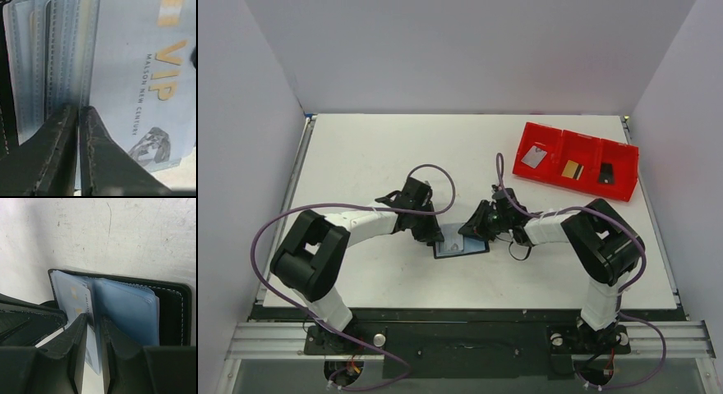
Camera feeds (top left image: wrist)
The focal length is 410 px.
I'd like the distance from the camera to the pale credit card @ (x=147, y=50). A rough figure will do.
Approx. 15 cm.

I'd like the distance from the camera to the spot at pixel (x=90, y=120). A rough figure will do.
Approx. 12 cm.

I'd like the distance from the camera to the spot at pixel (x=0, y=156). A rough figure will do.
Approx. 15 cm.

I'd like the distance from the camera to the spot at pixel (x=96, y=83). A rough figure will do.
Approx. 15 cm.

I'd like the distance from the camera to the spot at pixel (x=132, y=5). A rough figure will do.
Approx. 13 cm.

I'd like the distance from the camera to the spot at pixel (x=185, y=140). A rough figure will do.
Approx. 18 cm.

